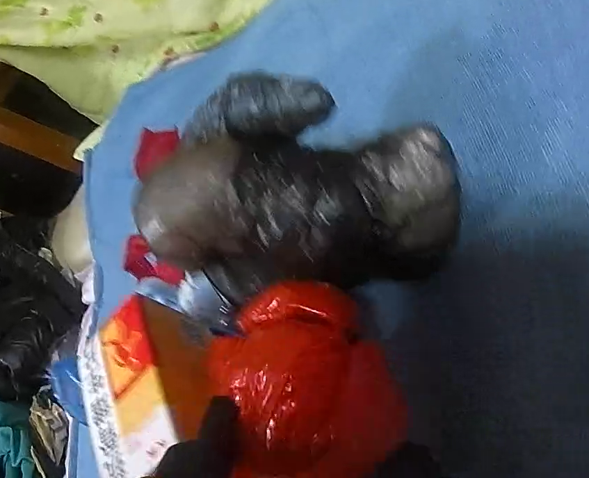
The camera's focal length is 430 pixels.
Operator: which one is more distant the point at (x=42, y=219) or the red plastic bag located at (x=307, y=383)
Robot: point at (x=42, y=219)
Operator: which one is more distant the point at (x=504, y=443) or the point at (x=482, y=316)
Robot: point at (x=482, y=316)
Operator: which one is more distant the point at (x=535, y=97) or the point at (x=43, y=187)
Robot: point at (x=43, y=187)
Operator: What's the distance between the point at (x=535, y=97) and the red plastic bag located at (x=307, y=383)? I need it in millimeters. Just the number.
Robot: 138
Operator: Find the depth of the point at (x=302, y=148). I need it in millimeters. Just the number.
Robot: 155
Operator: How far back from the lens is the point at (x=161, y=178)? I need it in millimeters. Just the number.
Robot: 151
